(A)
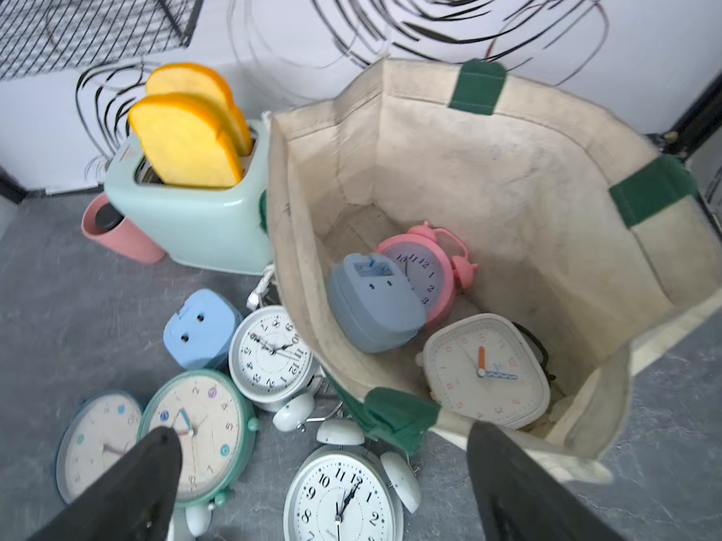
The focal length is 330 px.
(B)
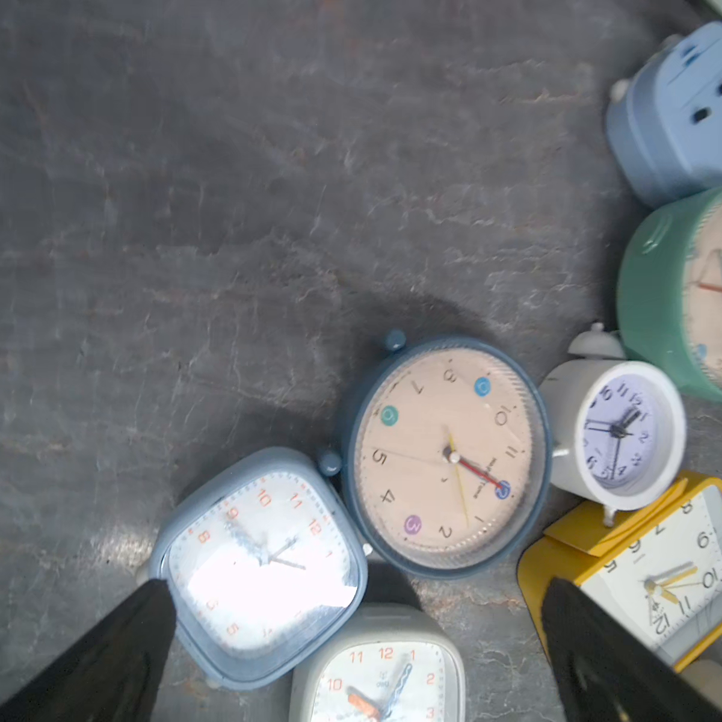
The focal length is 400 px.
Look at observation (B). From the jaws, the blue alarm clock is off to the right as seen in the photo.
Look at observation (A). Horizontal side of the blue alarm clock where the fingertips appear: right
